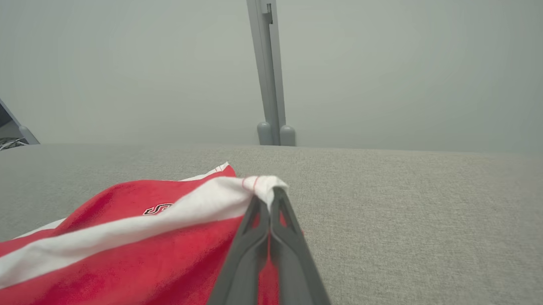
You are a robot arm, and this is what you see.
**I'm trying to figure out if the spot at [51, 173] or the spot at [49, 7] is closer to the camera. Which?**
The spot at [51, 173]

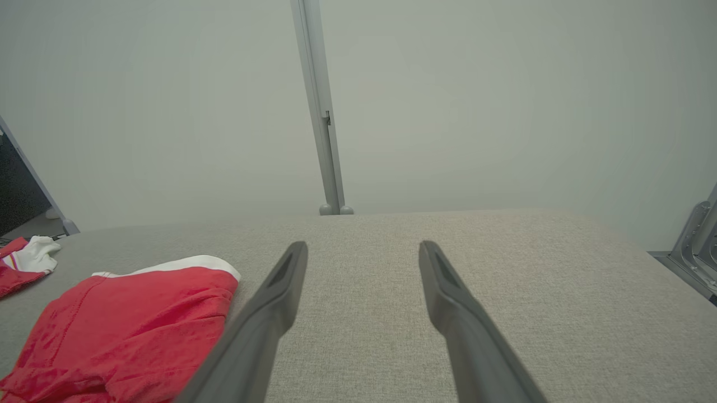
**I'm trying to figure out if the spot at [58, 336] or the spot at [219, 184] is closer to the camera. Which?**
The spot at [58, 336]

